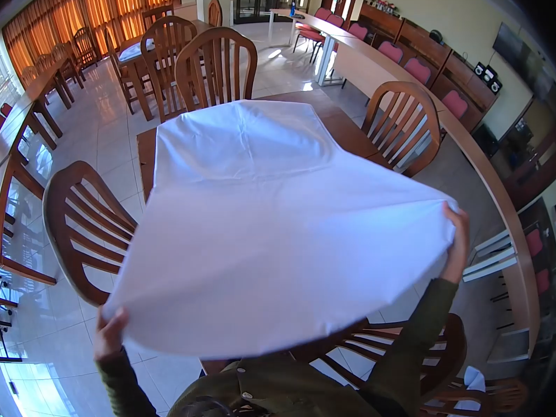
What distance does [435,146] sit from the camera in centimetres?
75.0

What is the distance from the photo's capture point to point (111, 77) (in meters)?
2.89

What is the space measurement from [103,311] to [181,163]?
1.969 ft

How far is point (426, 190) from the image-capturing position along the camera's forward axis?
1.355 ft

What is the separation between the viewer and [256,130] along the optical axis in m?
0.80

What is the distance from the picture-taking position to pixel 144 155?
70.6 cm

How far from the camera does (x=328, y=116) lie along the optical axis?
38.85 inches

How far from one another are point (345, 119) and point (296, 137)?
36.4cm

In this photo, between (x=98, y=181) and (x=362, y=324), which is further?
(x=362, y=324)

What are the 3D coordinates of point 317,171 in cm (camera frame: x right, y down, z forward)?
(14.0, -13.1, 75.6)

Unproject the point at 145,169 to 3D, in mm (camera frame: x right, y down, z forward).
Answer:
(-492, -152, 688)

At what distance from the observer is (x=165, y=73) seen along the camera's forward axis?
4.458 feet

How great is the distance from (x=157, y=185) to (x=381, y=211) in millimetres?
673

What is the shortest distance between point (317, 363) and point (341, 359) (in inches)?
26.39

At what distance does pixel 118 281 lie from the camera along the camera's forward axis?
0.25m

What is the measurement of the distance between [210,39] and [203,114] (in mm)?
400

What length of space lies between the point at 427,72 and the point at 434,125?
2156 millimetres

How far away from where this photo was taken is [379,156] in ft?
3.12

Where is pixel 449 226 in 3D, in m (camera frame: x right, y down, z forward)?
(0.314, 0.029, 0.301)
